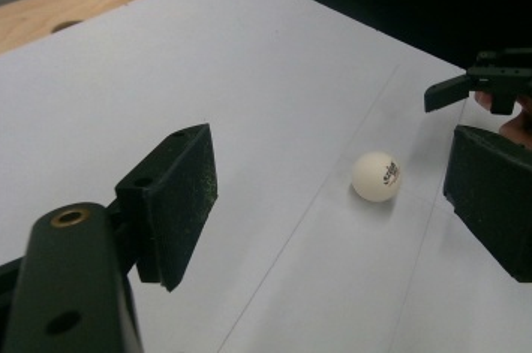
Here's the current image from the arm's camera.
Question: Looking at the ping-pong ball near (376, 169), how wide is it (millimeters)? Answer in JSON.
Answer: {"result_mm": 37}

